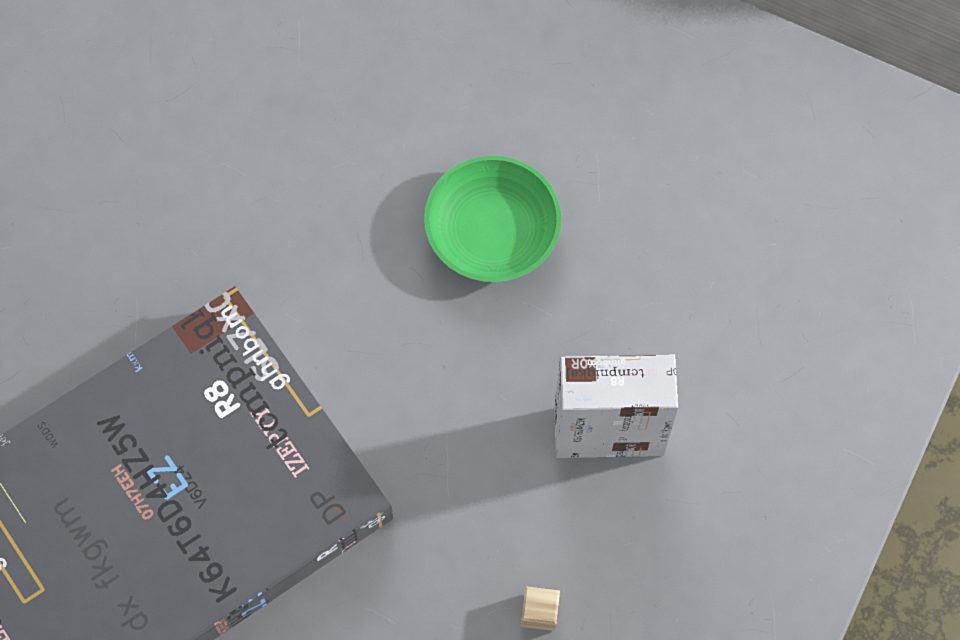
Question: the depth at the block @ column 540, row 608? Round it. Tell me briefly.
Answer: 1.3 meters, roughly.

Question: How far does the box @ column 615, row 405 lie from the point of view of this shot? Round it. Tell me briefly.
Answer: Roughly 1.2 meters from the viewpoint.

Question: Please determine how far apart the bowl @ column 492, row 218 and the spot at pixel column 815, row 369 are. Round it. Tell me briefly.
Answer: That's roughly 0.2 meters.

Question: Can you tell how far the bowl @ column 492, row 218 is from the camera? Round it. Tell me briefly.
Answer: Roughly 1.4 meters.

